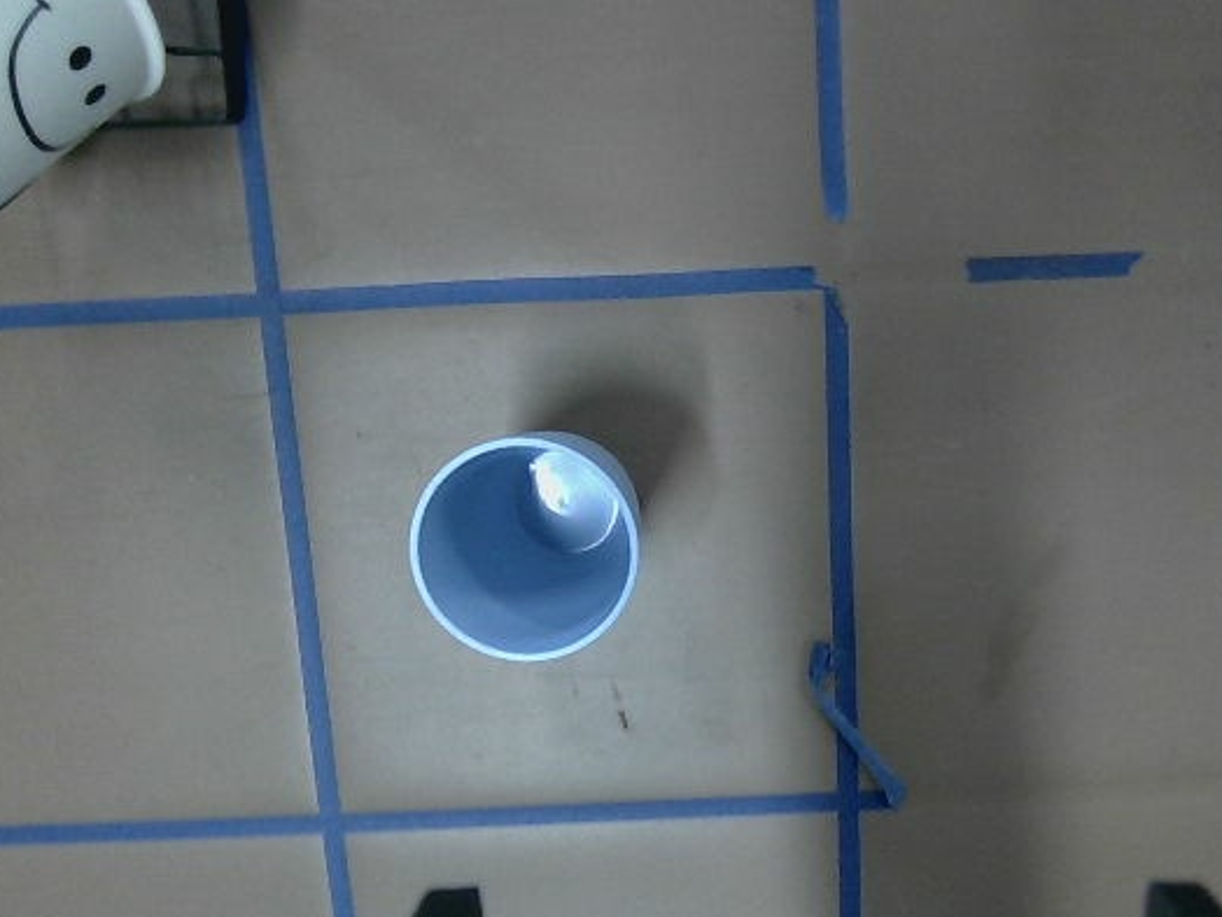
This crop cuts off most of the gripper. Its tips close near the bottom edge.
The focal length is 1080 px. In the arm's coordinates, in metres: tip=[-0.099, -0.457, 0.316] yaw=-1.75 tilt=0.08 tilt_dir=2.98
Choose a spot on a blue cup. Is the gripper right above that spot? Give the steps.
Blue cup: at (525, 537)
Where the gripper would land: (763, 506)
Offset right in the picture ~ -0.104 m
Offset up in the picture ~ -0.012 m
Picture right, in the arm's axes = (cos(yaw), sin(yaw)) = (cos(-1.75), sin(-1.75)) = (-0.178, -0.984)
Picture up, in the arm's axes = (-sin(yaw), cos(yaw)) = (0.984, -0.178)
Move = offset right * picture right + offset up * picture up = -0.104 * (-0.178, -0.984) + (-0.012) * (0.984, -0.178) = (0.007, 0.104) m
New position = tip + move = (-0.099, -0.457) + (0.007, 0.104) = (-0.092, -0.353) m
Distance to move = sqrt(0.007**2 + 0.104**2) = 0.104 m
Lined up (within 0.02 m)? 0.104 >= 0.02, so no
